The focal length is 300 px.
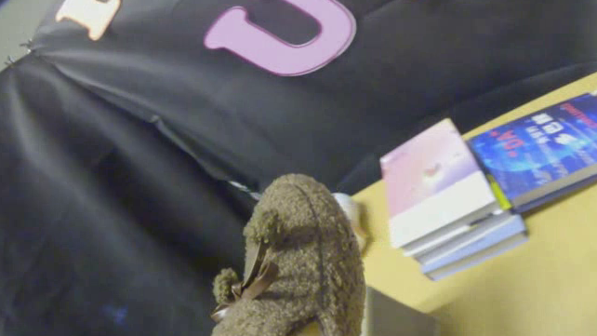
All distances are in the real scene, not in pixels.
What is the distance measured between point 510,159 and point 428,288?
0.820 feet

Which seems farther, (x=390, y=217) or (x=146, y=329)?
(x=146, y=329)

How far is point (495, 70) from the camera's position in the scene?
59.5 centimetres

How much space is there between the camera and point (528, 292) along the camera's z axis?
253 millimetres

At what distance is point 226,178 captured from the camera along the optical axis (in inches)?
35.42

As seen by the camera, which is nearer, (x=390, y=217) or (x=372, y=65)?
(x=390, y=217)

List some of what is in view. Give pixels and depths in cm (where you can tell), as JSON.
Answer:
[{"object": "worktop", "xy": [578, 273], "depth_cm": 21.5}, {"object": "fuzzy brown slipper", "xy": [289, 273]}]

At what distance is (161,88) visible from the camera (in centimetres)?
75.2

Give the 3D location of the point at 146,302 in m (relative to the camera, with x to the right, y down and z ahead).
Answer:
(-0.359, 0.314, 0.564)

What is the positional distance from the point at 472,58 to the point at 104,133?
93.8 cm

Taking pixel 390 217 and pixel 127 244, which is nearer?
pixel 390 217

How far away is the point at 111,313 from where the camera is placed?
0.50 m

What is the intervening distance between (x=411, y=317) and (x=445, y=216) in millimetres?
151

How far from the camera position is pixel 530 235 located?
304 millimetres

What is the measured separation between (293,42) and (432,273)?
2.002 feet

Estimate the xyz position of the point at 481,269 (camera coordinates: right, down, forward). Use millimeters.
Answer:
(244, 144, 333)

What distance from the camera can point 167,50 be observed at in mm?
673

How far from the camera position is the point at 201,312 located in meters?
0.62
